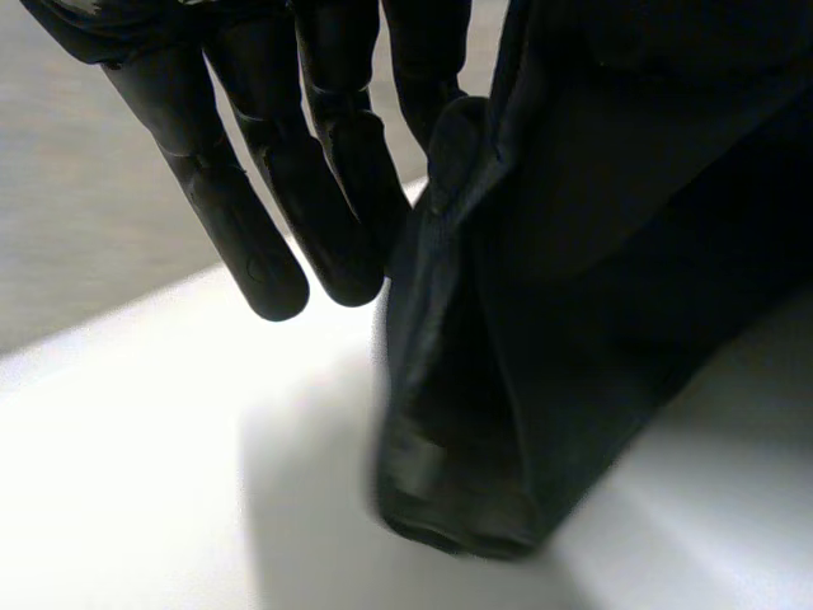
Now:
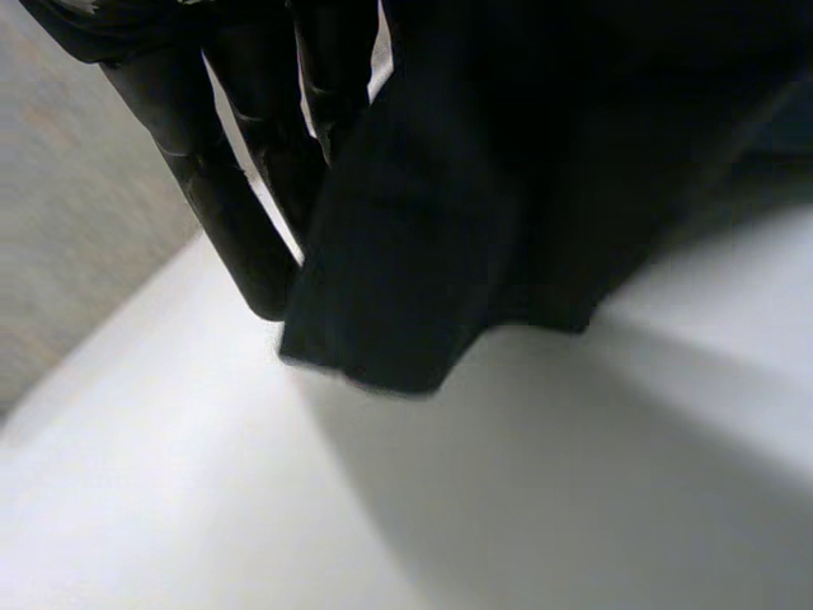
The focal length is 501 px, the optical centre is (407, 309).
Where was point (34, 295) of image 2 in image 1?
out of view
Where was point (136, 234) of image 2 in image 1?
[99, 273]
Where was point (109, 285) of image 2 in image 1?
[55, 310]
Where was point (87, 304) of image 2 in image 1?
[26, 321]
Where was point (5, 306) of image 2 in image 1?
out of view
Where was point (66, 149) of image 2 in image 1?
[63, 184]
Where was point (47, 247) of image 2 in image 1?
[10, 260]
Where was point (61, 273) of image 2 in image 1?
[14, 287]
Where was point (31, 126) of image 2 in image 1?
[39, 156]
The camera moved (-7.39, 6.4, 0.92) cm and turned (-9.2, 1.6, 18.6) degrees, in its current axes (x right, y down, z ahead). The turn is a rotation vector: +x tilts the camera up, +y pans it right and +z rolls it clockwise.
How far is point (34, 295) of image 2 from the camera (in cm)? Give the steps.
Match in image 1: out of view, so can't triangulate
Estimated depth ≈ 47.1 cm
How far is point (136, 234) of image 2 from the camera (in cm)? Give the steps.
Match in image 1: (99, 273)
Lens distortion: small
Corrected for the turn = (99, 273) rotated by (9.2, -1.6, -18.6) degrees = (69, 297)
Disparity in x = 69 − 136 = -67 px
Pixels from centre = 69 − 407 = -338 px
Depth = (focal length × move right − pixels from centre × move ahead) / disparity = (501 × (-7.39) − (-338) × 0.92) / (-67) = (-3702.39 − (-310.96)) / (-67) = -3391.43 / (-67) = 50.6 cm
